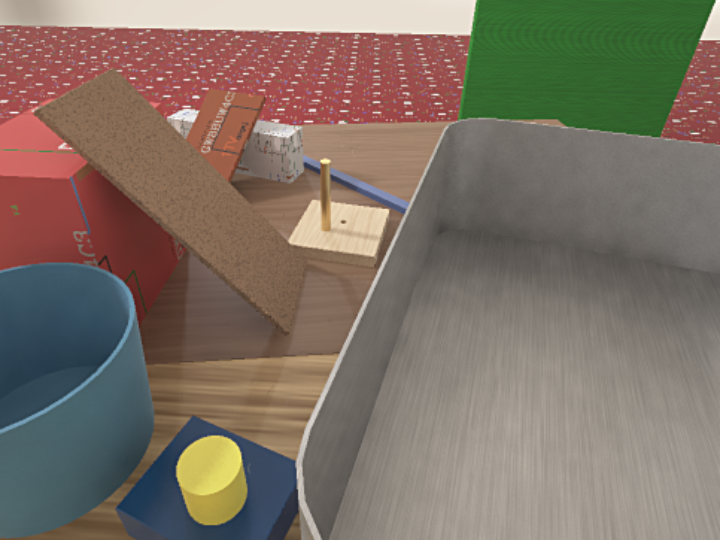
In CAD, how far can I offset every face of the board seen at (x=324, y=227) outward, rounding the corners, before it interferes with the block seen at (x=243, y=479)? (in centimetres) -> 16.3
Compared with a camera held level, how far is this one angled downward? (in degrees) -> 37
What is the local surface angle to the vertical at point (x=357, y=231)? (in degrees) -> 90
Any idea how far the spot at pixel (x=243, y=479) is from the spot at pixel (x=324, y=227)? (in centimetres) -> 21.8
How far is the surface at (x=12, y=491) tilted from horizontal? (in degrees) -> 85
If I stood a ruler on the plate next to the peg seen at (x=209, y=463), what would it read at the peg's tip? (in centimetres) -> 2.2
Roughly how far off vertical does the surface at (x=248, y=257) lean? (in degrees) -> 40
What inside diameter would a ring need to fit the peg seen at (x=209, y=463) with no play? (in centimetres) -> 2.4
